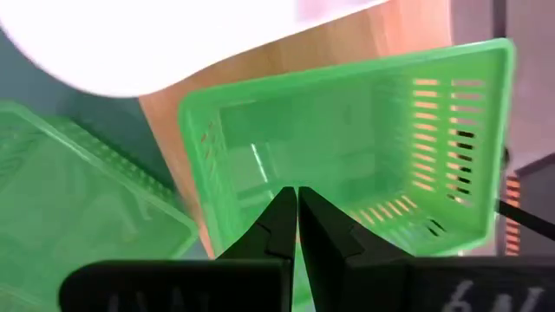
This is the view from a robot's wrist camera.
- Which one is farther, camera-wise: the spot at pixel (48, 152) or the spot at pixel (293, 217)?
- the spot at pixel (48, 152)
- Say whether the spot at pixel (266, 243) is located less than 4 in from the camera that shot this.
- yes
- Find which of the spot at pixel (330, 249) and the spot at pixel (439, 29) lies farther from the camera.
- the spot at pixel (439, 29)
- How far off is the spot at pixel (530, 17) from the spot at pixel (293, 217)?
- 64.1 in
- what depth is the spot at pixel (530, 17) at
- 46.0 in
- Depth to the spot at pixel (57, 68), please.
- 2.6 in
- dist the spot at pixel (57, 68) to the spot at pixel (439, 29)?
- 8.2 in
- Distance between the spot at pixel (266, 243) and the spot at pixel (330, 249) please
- 0.6 in
